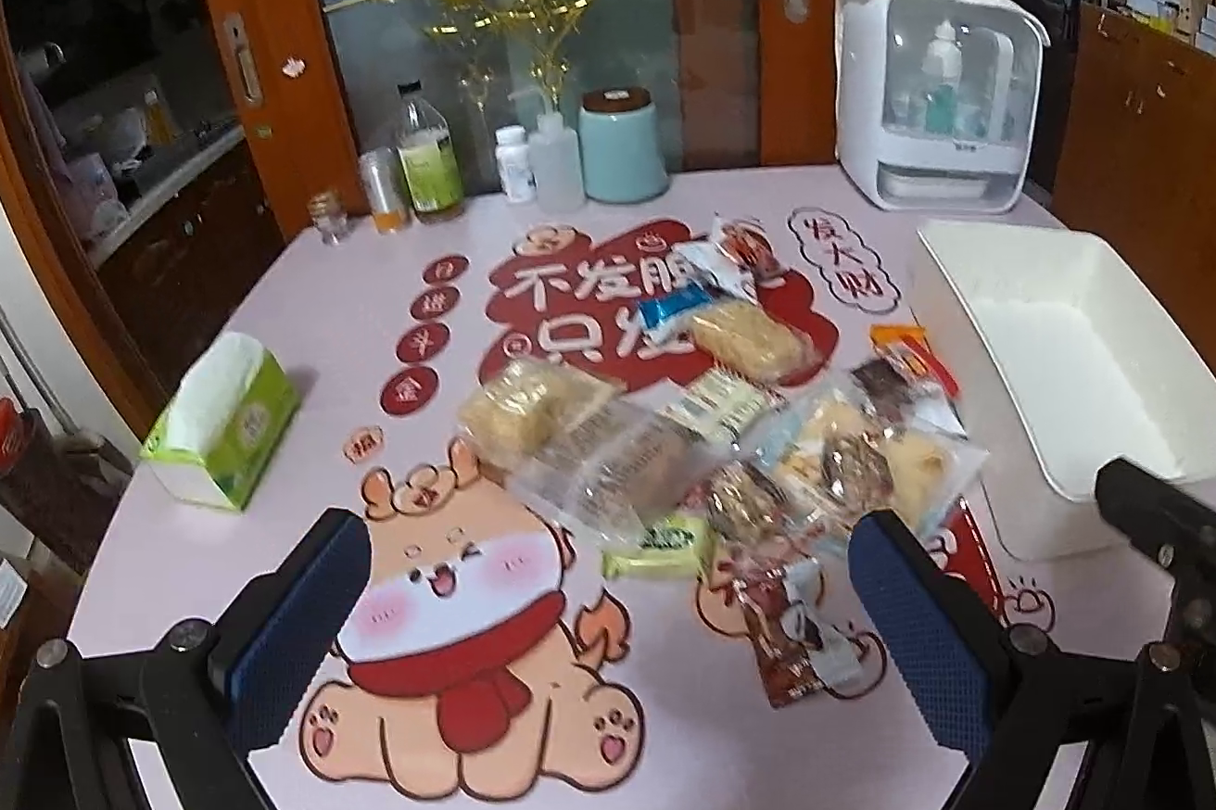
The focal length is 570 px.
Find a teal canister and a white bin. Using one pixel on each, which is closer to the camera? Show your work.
Teal canister: at (615, 124), depth ≈ 64.9 cm
White bin: at (1073, 371), depth ≈ 40.4 cm
Comparison: 40.4 < 64.9
Closer to the camera: white bin
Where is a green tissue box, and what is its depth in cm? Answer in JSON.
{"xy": [214, 475], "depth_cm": 36.0}
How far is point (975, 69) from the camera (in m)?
0.54
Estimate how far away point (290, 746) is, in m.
0.24
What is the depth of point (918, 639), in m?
0.08
